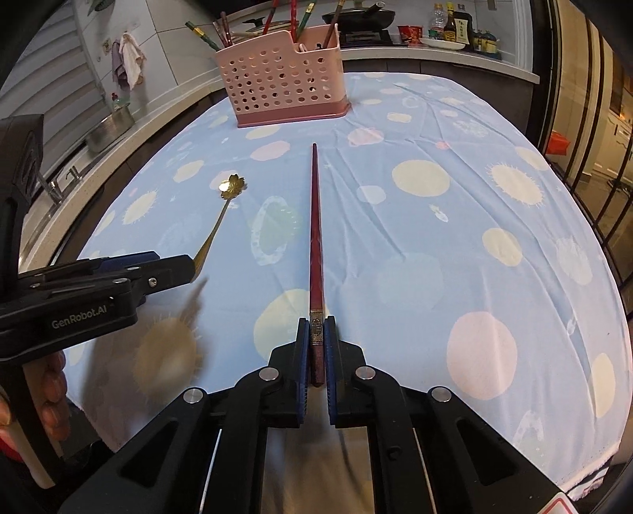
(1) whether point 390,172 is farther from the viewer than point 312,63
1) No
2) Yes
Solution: 1)
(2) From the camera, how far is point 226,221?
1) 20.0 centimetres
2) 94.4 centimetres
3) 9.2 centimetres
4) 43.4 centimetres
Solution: 1)
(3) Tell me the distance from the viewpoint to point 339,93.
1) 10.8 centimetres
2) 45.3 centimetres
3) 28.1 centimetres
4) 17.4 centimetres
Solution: 3)
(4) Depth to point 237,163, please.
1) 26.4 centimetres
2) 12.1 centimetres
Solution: 1)
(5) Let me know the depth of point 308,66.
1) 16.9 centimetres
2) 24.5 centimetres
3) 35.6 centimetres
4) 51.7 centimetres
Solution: 2)
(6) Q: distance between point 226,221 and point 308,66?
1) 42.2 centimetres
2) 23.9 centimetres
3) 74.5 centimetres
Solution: 2)
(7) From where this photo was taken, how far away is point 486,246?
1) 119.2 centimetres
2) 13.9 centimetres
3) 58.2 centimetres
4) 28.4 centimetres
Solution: 2)
